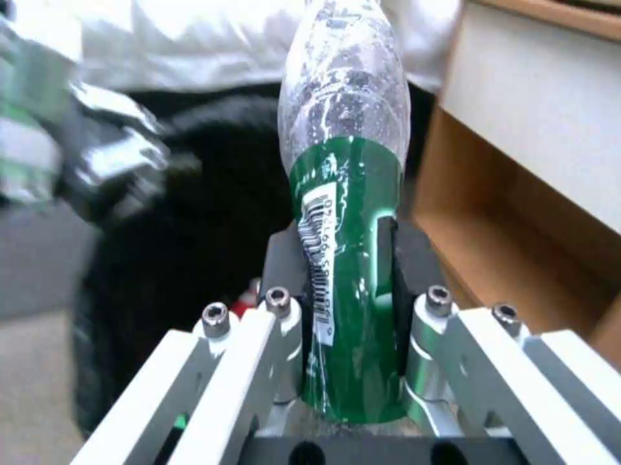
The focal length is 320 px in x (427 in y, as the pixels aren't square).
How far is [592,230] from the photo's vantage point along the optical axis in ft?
1.98

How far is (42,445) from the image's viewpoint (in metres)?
0.37

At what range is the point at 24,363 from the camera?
1.361 feet

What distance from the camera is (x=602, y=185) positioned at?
47.8 centimetres

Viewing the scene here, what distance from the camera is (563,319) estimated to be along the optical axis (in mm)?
553

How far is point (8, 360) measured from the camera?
41.3cm

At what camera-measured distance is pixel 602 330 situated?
1.790ft

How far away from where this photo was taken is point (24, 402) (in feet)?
1.28
